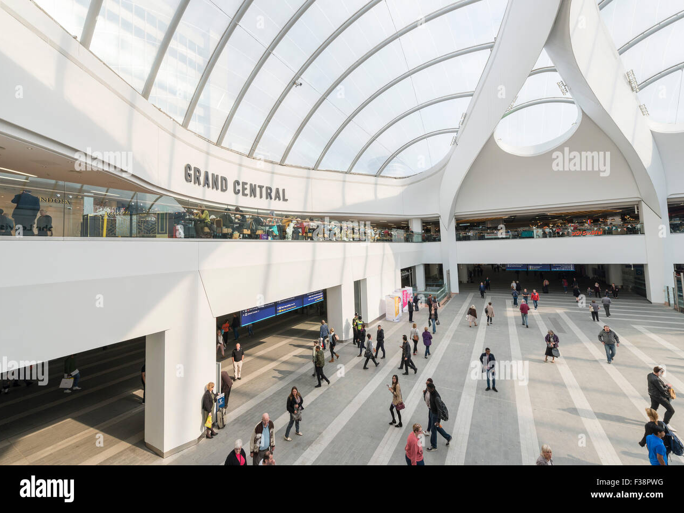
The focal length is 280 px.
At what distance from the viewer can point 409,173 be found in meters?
28.3

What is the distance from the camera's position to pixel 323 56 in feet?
51.9

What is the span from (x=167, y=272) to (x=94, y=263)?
1304mm

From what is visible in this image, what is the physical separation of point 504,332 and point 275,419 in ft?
36.4

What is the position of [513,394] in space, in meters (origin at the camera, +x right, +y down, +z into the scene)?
(4.76, 3.84, 7.87)

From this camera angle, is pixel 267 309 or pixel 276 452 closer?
pixel 276 452

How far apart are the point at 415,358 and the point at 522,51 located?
12.9 meters

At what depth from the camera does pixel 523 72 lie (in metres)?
11.9

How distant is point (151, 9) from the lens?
9.77 metres

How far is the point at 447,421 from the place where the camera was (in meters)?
6.81

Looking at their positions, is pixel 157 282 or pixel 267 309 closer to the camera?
pixel 157 282

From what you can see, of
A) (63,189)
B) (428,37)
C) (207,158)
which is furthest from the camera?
(428,37)

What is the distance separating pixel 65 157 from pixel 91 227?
380 centimetres

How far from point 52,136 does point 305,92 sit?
13829 mm

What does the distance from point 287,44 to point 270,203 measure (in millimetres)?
8405

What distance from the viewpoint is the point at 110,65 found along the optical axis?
30.4 feet

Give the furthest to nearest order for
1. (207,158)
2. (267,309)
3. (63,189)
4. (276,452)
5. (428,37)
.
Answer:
1. (428,37)
2. (207,158)
3. (267,309)
4. (276,452)
5. (63,189)

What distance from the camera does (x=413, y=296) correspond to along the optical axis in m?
19.7

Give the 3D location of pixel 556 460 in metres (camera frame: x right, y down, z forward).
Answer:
(3.98, 3.78, 5.26)

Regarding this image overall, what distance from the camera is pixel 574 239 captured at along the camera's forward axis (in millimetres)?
20996

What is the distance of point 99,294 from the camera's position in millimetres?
5036

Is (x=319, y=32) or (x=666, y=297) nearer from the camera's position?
(x=319, y=32)

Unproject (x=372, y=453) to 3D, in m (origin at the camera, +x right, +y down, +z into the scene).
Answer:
(0.63, 3.99, 5.73)
